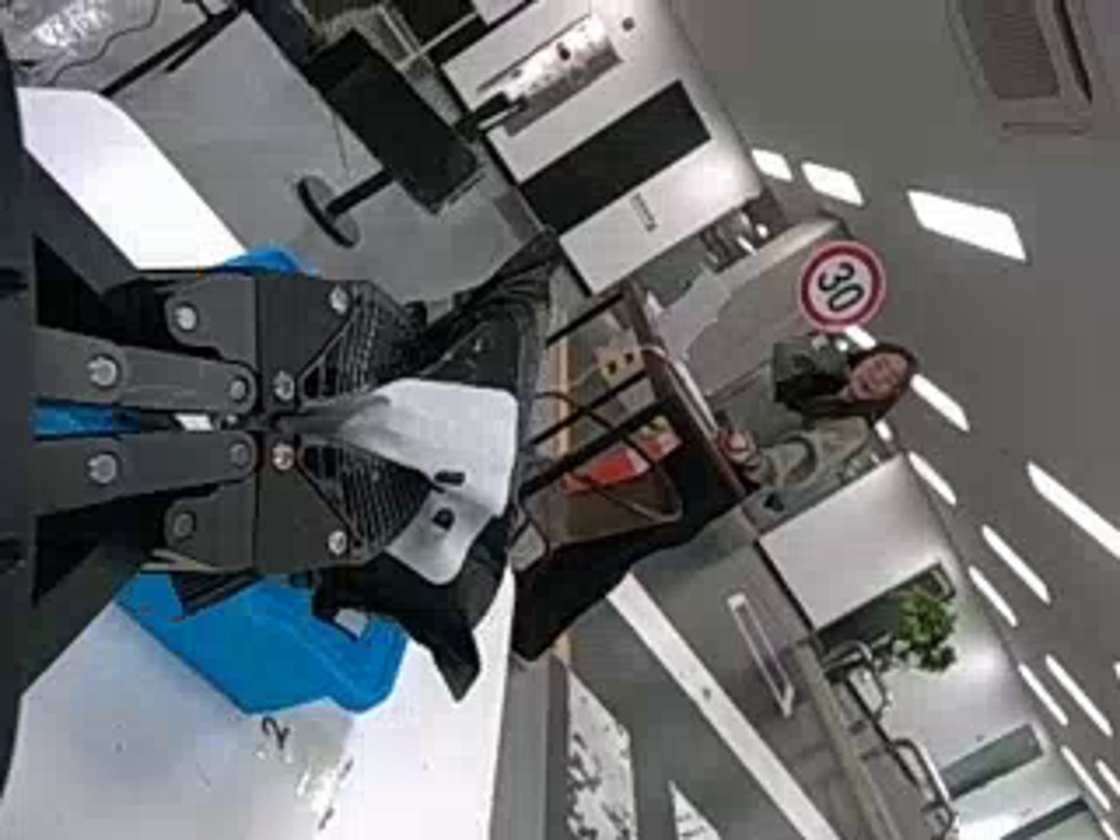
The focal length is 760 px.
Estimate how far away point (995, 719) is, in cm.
723.7
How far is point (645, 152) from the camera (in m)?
7.047
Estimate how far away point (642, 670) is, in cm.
361.2
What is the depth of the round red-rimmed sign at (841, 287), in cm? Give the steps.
True span ≈ 43.4 cm
Edges: (841, 243), (841, 327)
Apparent span = 327 - 243 = 84 px
Distance = focal length · true span / apparent span = 760 · 43.4 / 84 = 392.7 cm
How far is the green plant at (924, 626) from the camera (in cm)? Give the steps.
True span ≈ 74.2 cm
Edges: (924, 593), (924, 670)
Apparent span = 670 - 593 = 77 px
Distance = focal length · true span / apparent span = 760 · 74.2 / 77 = 732.4 cm
